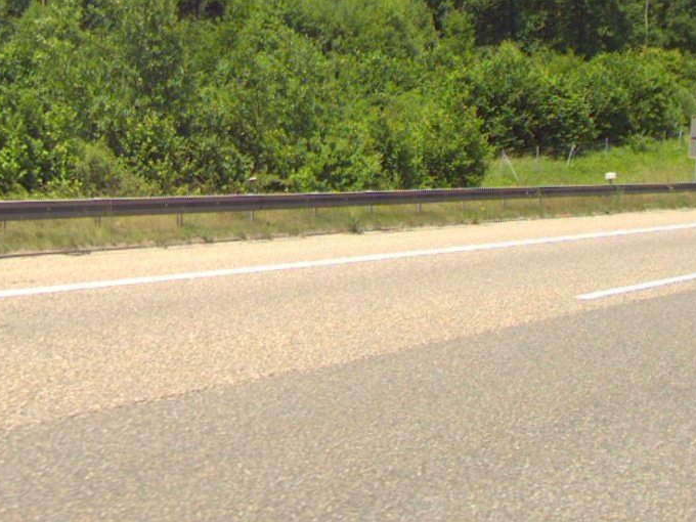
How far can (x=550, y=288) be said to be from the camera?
12.2m

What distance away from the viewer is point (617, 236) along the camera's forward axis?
67.2ft

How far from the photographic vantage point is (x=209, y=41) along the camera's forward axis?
62152 mm

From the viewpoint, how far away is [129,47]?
22843 millimetres

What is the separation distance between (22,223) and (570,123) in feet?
143

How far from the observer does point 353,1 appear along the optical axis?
7388cm

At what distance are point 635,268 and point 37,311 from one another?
8603 mm

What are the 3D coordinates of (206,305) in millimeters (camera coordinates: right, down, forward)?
(-1353, 427, 9851)

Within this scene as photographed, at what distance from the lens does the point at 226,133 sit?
2457cm

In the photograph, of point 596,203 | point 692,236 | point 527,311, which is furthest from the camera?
point 596,203

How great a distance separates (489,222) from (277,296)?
532 inches

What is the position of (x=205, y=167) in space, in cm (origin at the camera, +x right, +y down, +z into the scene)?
(-324, -205, 2343)

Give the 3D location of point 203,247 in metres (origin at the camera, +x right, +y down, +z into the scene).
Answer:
(-2.24, -0.18, 15.97)

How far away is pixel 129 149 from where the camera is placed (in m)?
22.4

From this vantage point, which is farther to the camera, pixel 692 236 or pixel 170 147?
pixel 170 147

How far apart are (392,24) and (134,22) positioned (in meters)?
53.2

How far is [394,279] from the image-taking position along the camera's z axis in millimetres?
12494

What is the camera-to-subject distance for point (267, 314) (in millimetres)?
9525

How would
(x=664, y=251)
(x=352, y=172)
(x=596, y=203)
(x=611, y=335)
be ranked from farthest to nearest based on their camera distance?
(x=596, y=203), (x=352, y=172), (x=664, y=251), (x=611, y=335)

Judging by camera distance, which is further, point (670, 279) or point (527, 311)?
point (670, 279)

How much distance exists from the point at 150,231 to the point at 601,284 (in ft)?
24.3

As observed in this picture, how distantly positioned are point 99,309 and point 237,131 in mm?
16597
